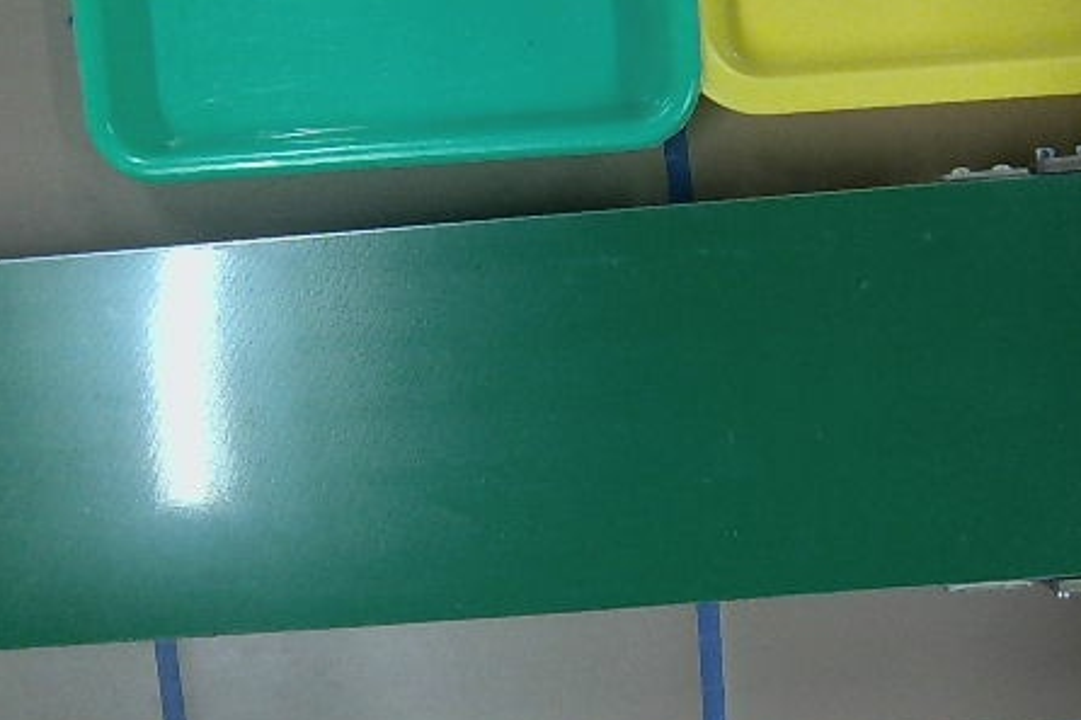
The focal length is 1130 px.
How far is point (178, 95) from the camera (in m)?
0.47
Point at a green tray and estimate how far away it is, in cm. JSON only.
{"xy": [282, 18], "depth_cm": 47.0}
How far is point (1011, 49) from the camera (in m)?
0.47
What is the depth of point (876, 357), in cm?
41.8
